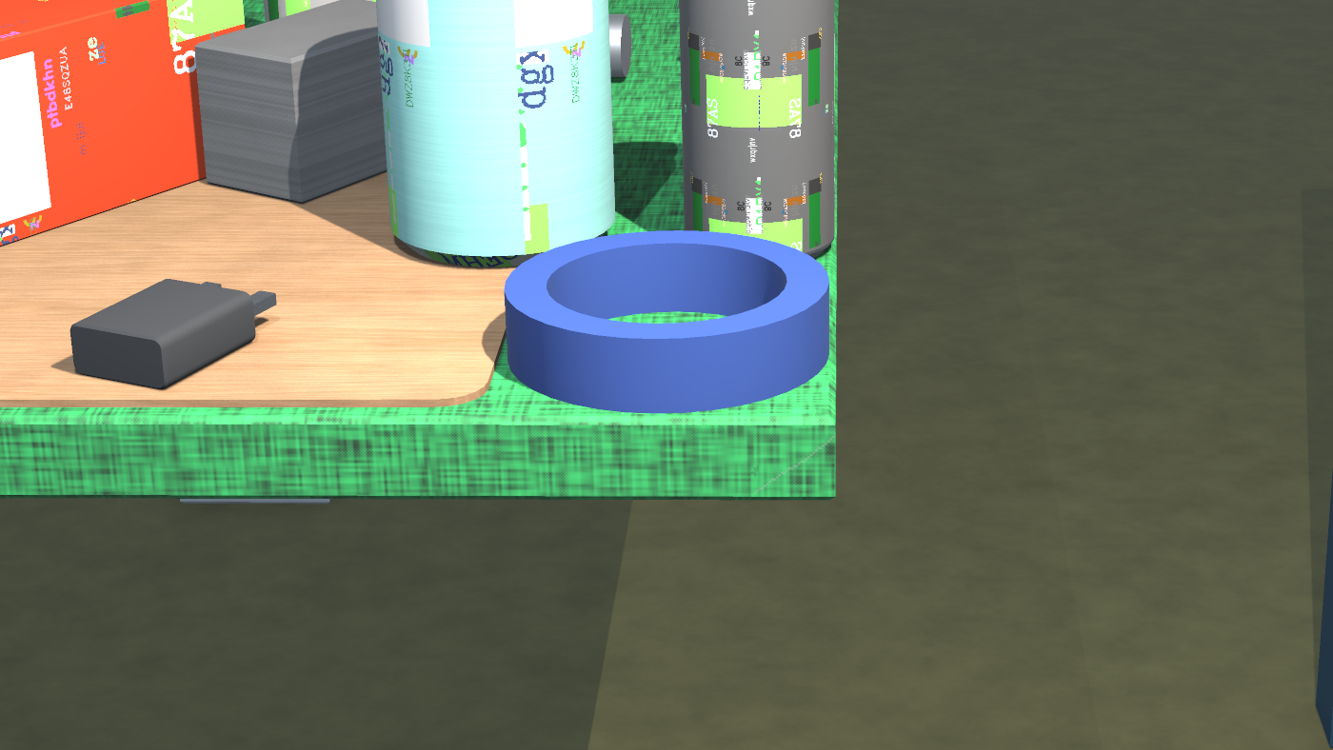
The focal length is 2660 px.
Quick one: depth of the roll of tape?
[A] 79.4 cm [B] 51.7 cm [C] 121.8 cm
A

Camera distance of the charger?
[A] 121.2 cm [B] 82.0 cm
B

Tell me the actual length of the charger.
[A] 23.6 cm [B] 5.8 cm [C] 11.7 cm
B

